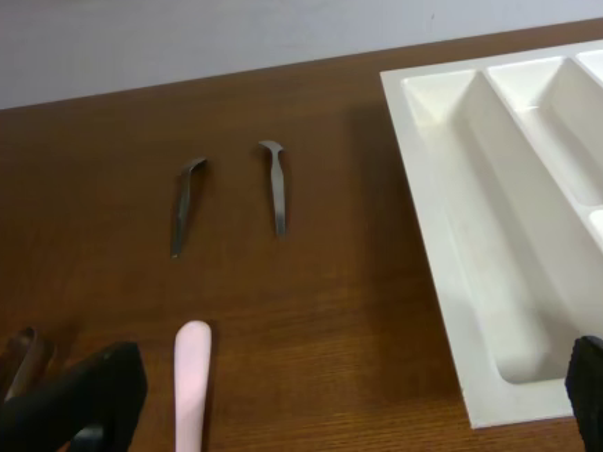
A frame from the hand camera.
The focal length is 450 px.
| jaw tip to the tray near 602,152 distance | 13 in |
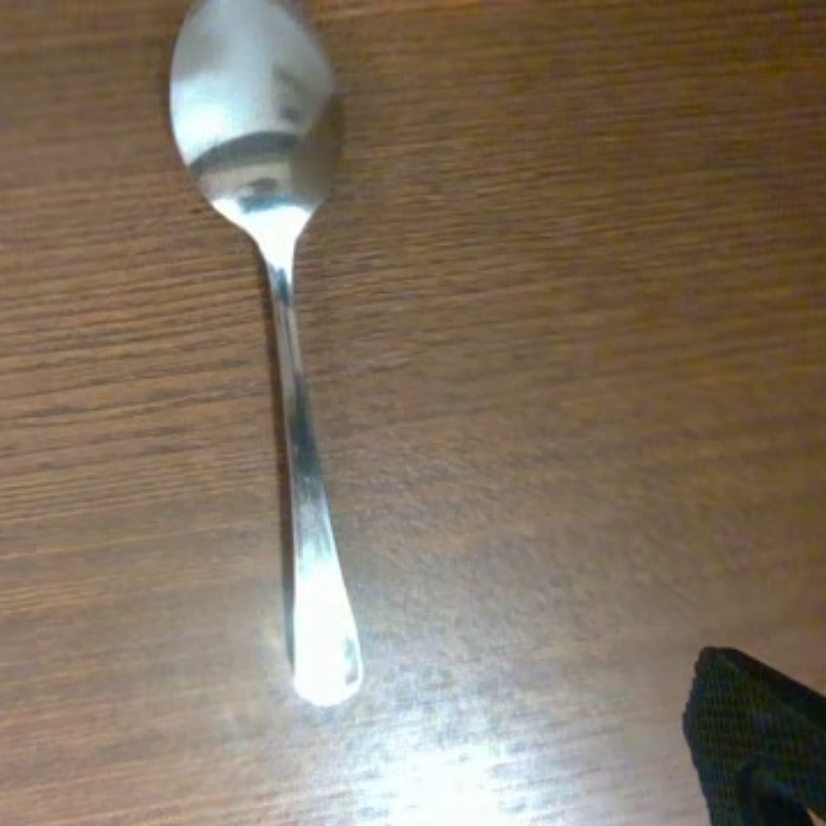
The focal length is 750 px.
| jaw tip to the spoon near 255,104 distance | 6 in |
